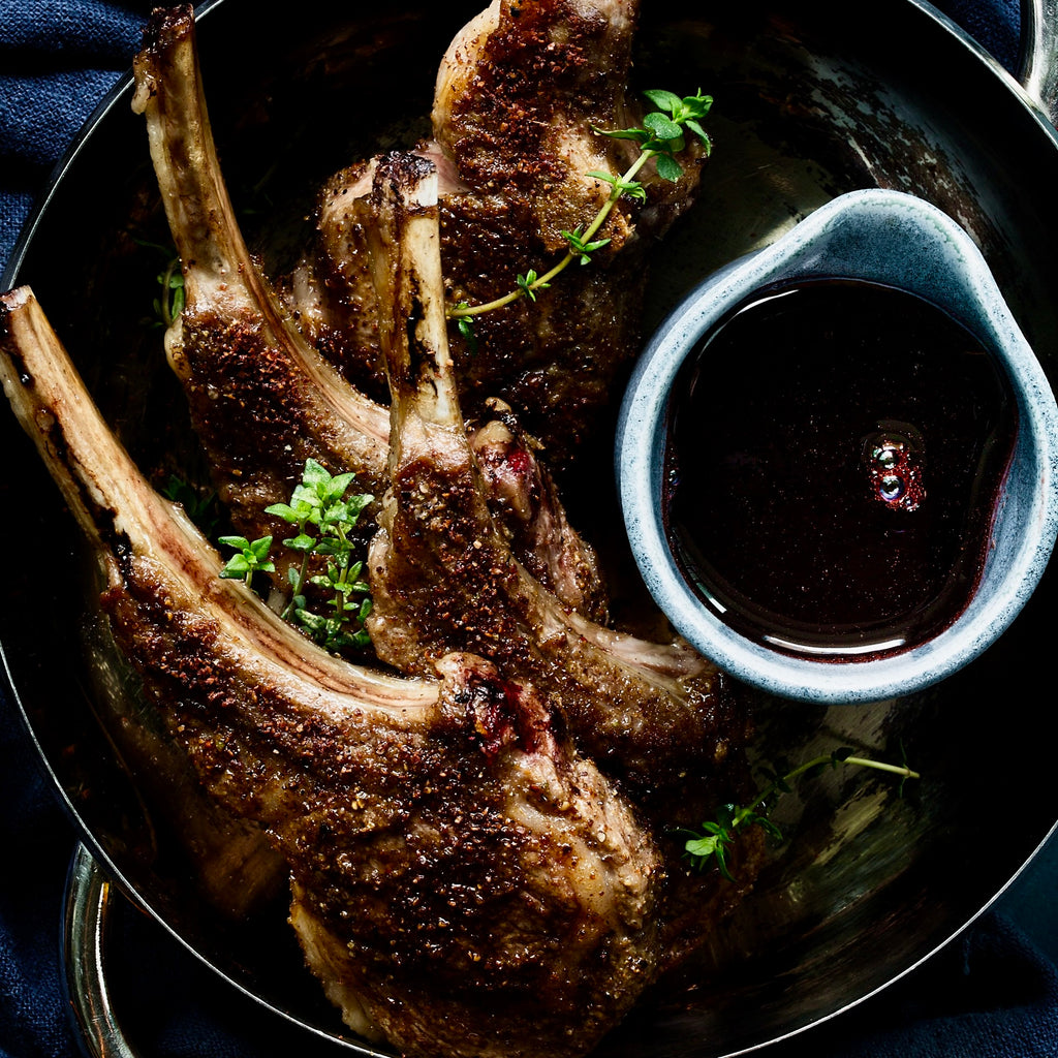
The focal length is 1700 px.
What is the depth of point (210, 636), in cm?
32.6
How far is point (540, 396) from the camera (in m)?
0.351
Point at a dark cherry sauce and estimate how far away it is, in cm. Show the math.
Location: (837, 467)
Edge pixels: (811, 654), (860, 282)
Apparent size = √((860 − 811)² + (654 − 282)²) = 375 px
Real size ≈ 7.4 cm
Depth = focal length × real size ÷ apparent size = 1700 × 7.4 ÷ 375 = 33.5 cm
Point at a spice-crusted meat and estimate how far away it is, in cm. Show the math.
Location: (479, 567)
Edge pixels: (379, 165), (670, 816)
Apparent size = √((670 − 379)² + (816 − 165)²) = 713 px
Real size ≈ 13.6 cm
Depth = focal length × real size ÷ apparent size = 1700 × 13.6 ÷ 713 = 32.4 cm
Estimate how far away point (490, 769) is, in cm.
31.8
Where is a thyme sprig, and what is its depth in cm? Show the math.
Location: (583, 239)
Edge pixels: (469, 341), (706, 95)
Apparent size = √((706 − 469)² + (341 − 95)²) = 342 px
Real size ≈ 6.7 cm
Depth = focal length × real size ÷ apparent size = 1700 × 6.7 ÷ 342 = 33.3 cm
